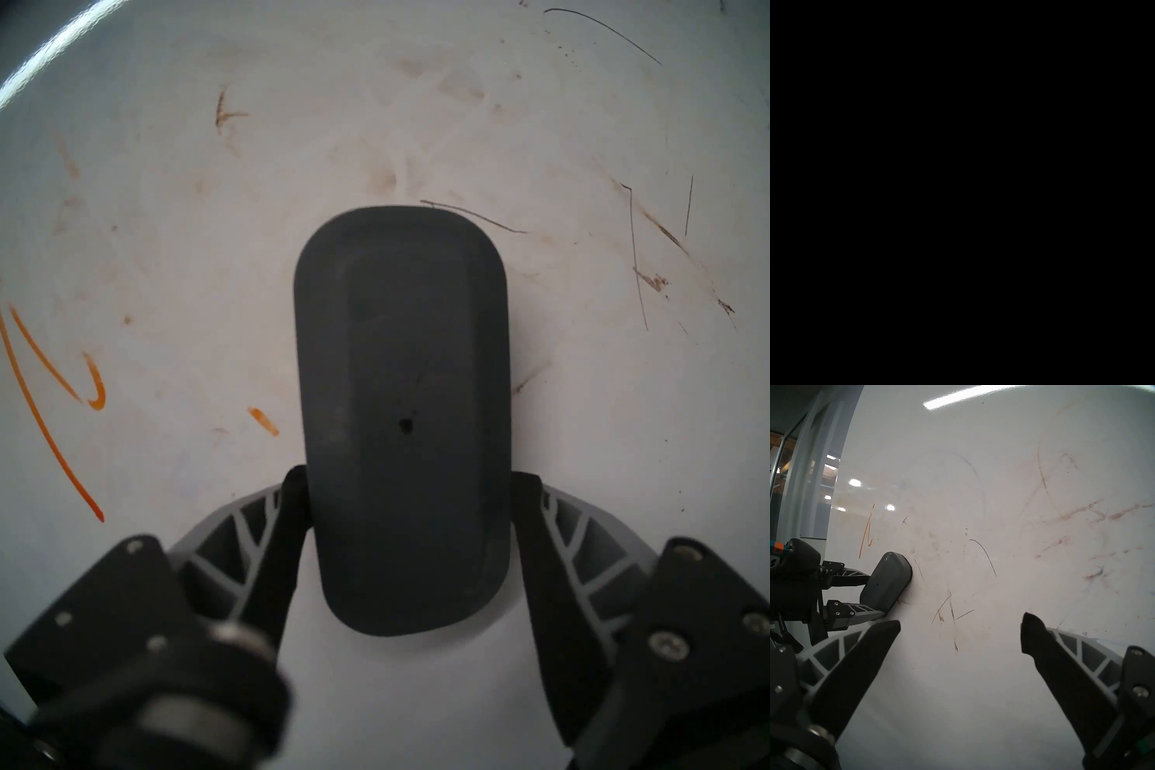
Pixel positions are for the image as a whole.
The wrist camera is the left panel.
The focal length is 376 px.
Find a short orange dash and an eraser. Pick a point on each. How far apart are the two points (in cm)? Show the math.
Short orange dash: at (262, 420), depth: about 11.6 cm
Eraser: at (403, 377), depth: about 9.6 cm
Difference across the image: about 4.6 cm
Depth difference = 11.6 - 9.6 = 2.0 cm
Straight-line distance = sqrt(difference across the image^2 + depth difference^2) = sqrt(4.6^2 + 2.0^2) = 5.0 cm
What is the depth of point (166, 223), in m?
0.103
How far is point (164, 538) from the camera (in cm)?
11.2
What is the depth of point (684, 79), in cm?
13.3
